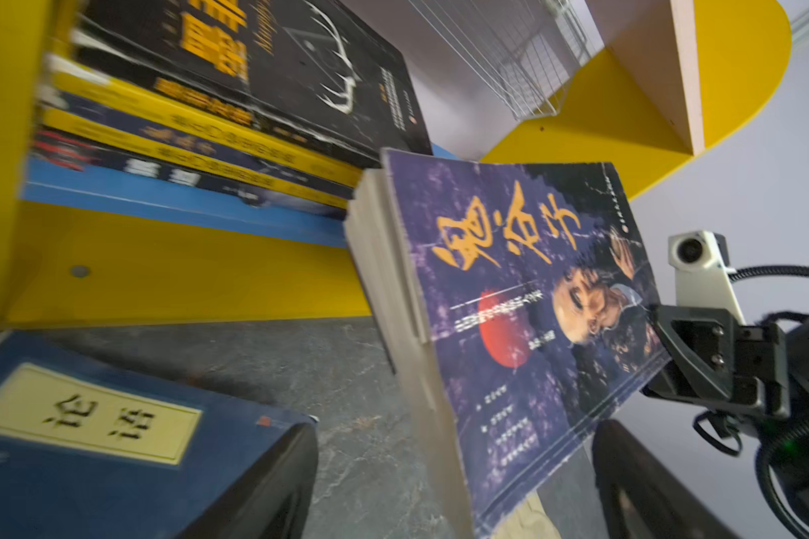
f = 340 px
quick one: does the book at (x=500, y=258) move right or left to get to the yellow title label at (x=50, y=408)? Left.
From what you can see on screen, is the book up or down from the yellow title label? Up.
